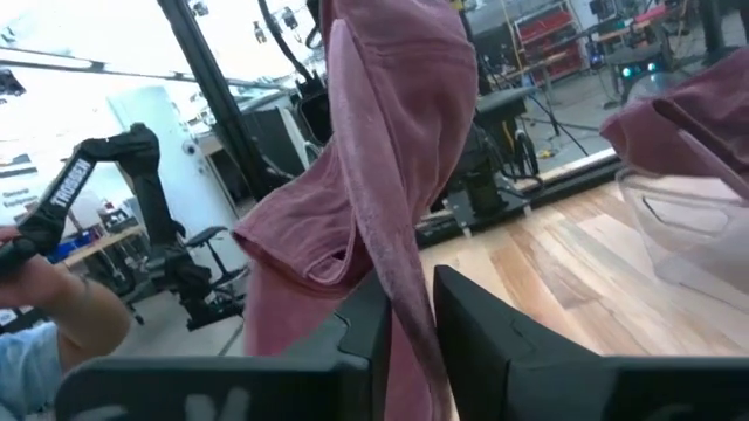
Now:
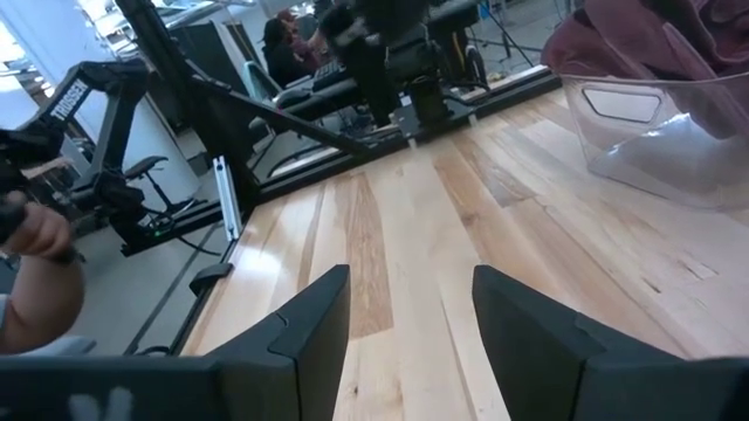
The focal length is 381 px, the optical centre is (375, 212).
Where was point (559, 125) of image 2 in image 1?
[620, 221]
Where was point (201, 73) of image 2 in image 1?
[274, 167]
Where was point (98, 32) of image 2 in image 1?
[182, 118]
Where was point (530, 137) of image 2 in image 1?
[589, 232]
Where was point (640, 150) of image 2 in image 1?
[716, 256]
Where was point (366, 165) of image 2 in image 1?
[422, 252]
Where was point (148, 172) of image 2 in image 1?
[208, 241]
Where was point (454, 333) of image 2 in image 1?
out of view
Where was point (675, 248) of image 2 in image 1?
out of view
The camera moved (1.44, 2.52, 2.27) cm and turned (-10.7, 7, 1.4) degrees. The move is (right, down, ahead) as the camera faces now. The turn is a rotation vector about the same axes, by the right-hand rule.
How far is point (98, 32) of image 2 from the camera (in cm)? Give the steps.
In image 1: (182, 118)
Lens distortion: small
Corrected for the turn = (182, 118) rotated by (10.7, -7, -1.4) degrees = (99, 33)
Parallax in x = 99 − 98 = 1 px, too small to triangulate
Depth ≈ 333.7 cm
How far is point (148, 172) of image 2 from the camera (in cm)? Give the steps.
In image 1: (208, 241)
Lens distortion: small
Corrected for the turn = (208, 241) rotated by (10.7, -7, -1.4) degrees = (148, 174)
Parallax in y = 174 − 172 = 2 px, too small to triangulate
Depth ≈ 352.6 cm
